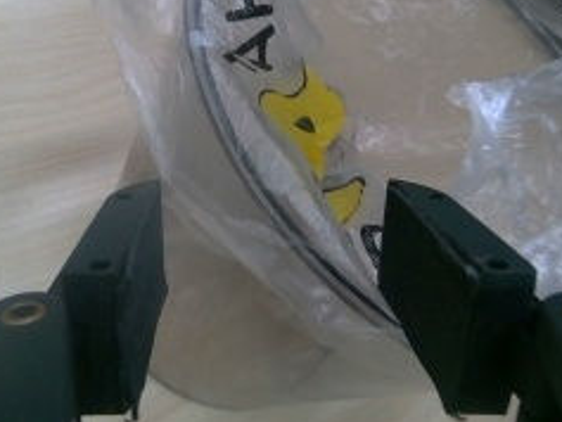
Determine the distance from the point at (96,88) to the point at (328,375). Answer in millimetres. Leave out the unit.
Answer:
203
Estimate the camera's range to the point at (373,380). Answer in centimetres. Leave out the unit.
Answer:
29
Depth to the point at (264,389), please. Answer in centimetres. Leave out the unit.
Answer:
25
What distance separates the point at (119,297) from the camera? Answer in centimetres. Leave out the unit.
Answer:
7
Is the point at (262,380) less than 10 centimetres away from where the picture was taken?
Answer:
no
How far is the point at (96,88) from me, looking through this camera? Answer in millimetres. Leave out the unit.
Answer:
281
